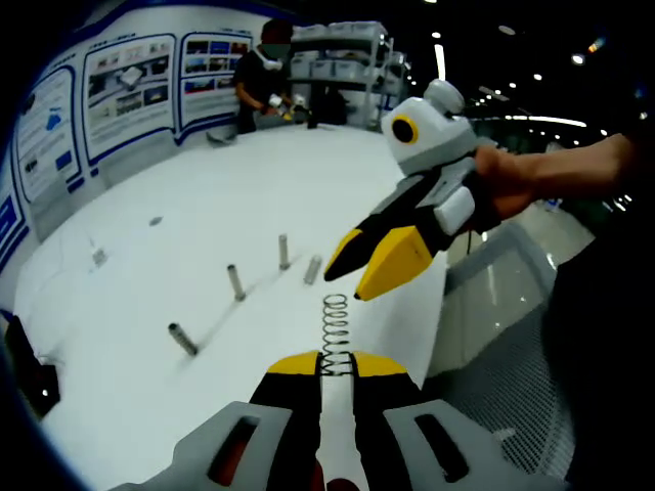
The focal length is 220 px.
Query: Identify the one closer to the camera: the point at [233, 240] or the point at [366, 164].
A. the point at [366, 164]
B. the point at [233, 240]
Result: B.
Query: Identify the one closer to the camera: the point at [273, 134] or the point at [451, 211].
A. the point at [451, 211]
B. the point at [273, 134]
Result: A.
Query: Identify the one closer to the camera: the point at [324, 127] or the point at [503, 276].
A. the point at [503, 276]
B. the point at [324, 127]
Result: A.
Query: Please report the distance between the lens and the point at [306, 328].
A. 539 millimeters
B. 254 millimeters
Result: B.
